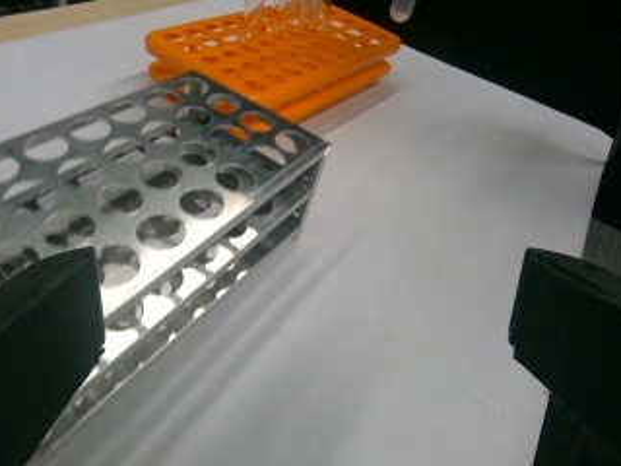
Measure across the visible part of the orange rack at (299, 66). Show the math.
True span ~ 22.1 cm
Edges: (152, 75), (384, 58)
Span in the image = sqrt((384 - 152)**2 + (75 - 58)**2) = 233 px
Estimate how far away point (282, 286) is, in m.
0.250
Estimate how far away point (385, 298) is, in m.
0.259
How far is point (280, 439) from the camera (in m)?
0.190
